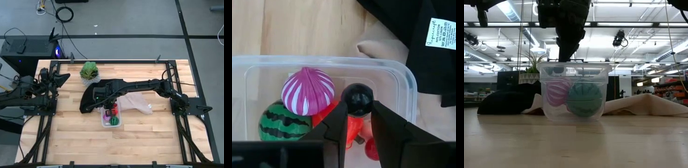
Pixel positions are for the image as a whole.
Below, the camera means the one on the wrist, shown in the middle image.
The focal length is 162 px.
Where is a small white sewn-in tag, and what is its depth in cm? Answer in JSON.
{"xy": [444, 34], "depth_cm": 14.2}
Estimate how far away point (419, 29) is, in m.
0.14
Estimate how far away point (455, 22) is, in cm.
14.7
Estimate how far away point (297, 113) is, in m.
0.15
